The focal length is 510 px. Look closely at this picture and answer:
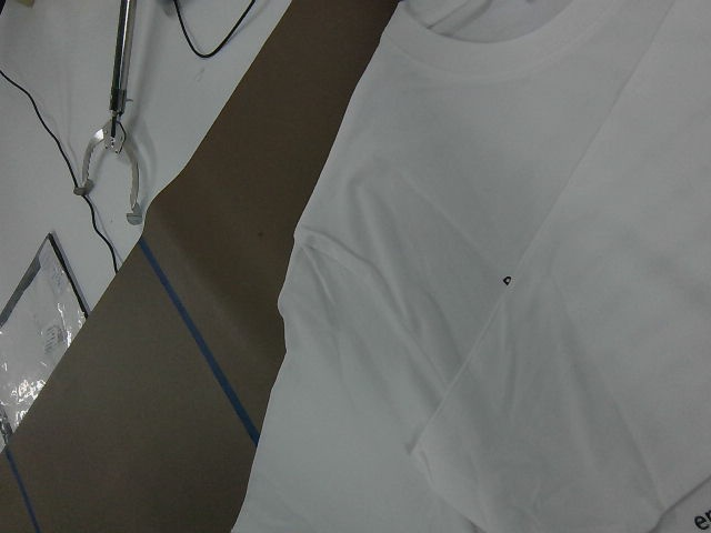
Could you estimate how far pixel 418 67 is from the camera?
360 millimetres

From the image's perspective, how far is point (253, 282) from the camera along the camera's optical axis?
44.3 cm

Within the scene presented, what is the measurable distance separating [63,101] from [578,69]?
0.78 metres

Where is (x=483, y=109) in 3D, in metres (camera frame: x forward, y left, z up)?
(0.335, -0.083, 0.101)

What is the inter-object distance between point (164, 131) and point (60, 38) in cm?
31.7

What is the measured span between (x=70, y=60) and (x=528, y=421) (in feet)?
2.73

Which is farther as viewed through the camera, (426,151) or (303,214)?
(303,214)

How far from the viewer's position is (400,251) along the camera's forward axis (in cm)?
36.7

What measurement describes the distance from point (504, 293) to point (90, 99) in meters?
0.70

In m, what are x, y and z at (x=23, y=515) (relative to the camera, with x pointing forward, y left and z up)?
(0.655, 0.428, -0.323)

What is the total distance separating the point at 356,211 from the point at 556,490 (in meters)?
0.23

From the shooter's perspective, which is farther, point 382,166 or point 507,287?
point 382,166

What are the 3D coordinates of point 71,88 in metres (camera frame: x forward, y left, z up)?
(0.785, 0.437, 0.271)

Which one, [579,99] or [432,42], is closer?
[579,99]

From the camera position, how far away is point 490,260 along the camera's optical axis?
0.33m

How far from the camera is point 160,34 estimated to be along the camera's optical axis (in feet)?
2.22

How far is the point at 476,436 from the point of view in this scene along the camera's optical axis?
1.095 feet

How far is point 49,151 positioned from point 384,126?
0.68 meters

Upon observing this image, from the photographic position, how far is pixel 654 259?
0.28 meters

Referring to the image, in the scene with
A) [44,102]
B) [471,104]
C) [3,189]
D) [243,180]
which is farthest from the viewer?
[3,189]

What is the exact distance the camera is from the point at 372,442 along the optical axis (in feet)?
1.24

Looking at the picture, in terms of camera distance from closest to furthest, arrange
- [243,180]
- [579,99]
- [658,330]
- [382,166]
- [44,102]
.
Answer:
[658,330], [579,99], [382,166], [243,180], [44,102]

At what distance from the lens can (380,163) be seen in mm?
376
